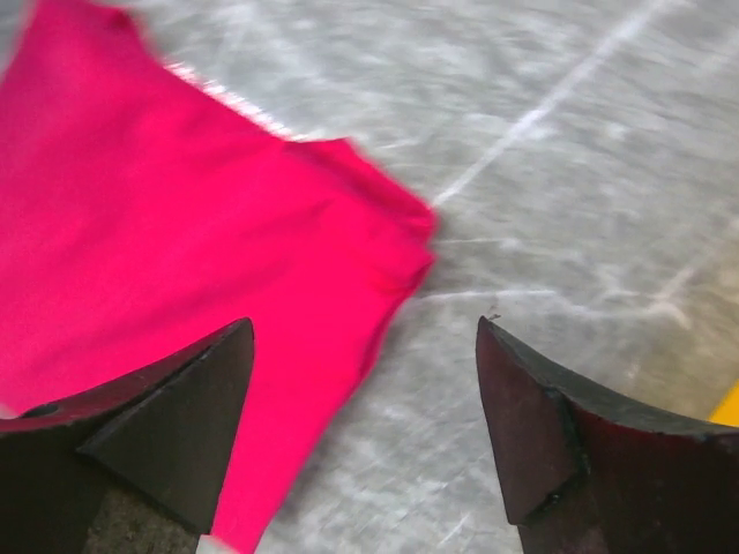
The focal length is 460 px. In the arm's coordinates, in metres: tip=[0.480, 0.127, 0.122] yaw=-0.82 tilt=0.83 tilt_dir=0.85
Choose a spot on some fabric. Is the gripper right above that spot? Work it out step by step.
Fabric: at (159, 219)
Where the gripper would land: (388, 300)
Error right in the picture ~ -0.124 m
Error up in the picture ~ 0.043 m
Picture right, in the arm's axes = (cos(yaw), sin(yaw)) = (cos(-0.82), sin(-0.82)) = (0.682, -0.731)
Picture up, in the arm's axes = (-sin(yaw), cos(yaw)) = (0.731, 0.682)
Move = error right * picture right + error up * picture up = -0.124 * (0.682, -0.731) + 0.043 * (0.731, 0.682) = (-0.053, 0.120) m
New position = tip + move = (0.480, 0.127) + (-0.053, 0.120) = (0.427, 0.247) m
Length of the move = sqrt((-0.053)**2 + 0.120**2) = 0.131 m
Lined up (within 0.02 m)? 0.131 >= 0.02, so no
